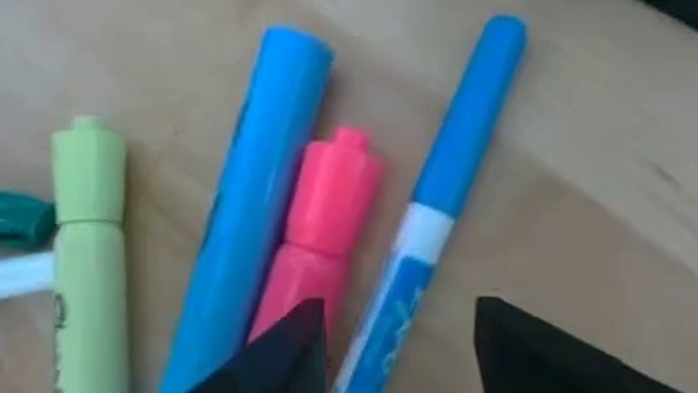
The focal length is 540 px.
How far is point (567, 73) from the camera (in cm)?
12.5
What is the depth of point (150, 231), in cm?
14.7
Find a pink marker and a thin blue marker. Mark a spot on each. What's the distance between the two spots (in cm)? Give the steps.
Pink marker: pixel (342, 169), depth ~ 12.1 cm
Thin blue marker: pixel (460, 148), depth ~ 12.1 cm
Difference across the image ~ 2.7 cm
Depth difference = 12.1 - 12.1 = 0.0 cm
Total distance = sqrt(difference across the image**2 + depth difference**2) = sqrt(2.7**2 + 0.0**2) = 2.7 cm
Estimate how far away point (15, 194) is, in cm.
15.1
